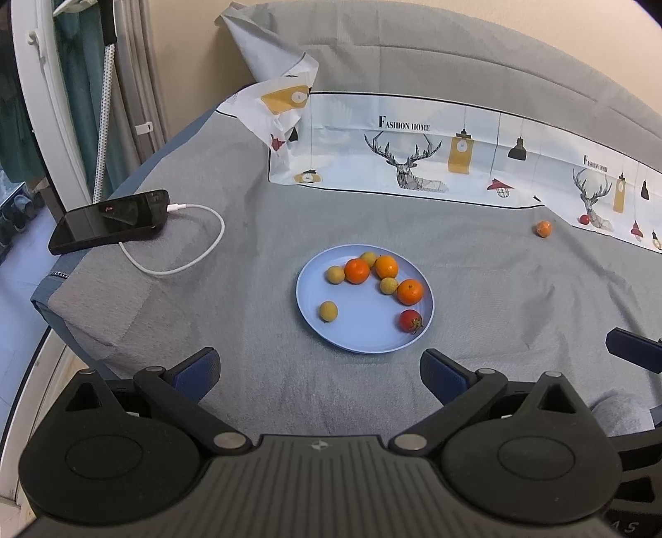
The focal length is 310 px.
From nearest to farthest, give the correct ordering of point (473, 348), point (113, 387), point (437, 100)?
point (113, 387) < point (473, 348) < point (437, 100)

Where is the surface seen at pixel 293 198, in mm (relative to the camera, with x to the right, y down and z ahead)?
(-59, -158, 603)

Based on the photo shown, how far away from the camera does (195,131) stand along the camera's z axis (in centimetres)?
47.4

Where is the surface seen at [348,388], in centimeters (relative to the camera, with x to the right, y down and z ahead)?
(3.0, 13.3, 35.0)

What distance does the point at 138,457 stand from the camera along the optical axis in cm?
4.8

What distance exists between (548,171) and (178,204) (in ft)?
2.854

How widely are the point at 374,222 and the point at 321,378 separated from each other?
32.3 centimetres

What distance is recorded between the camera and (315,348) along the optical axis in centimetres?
38.4

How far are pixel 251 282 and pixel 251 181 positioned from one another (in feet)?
0.551

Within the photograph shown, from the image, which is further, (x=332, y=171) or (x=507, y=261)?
(x=332, y=171)

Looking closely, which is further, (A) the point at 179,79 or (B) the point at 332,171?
(A) the point at 179,79

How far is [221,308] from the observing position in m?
0.373

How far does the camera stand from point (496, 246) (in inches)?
21.00

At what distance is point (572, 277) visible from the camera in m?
0.477

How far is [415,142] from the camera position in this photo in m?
0.678

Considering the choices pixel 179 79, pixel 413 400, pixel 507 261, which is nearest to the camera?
pixel 413 400

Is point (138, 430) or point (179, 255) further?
point (179, 255)

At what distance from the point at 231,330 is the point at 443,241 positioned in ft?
1.307

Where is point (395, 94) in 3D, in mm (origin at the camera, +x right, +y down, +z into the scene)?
(168, -423, 613)

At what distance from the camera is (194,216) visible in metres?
0.344

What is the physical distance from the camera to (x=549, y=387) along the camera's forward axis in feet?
0.245

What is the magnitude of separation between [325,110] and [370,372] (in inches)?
23.13

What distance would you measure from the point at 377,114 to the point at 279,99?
23.1cm
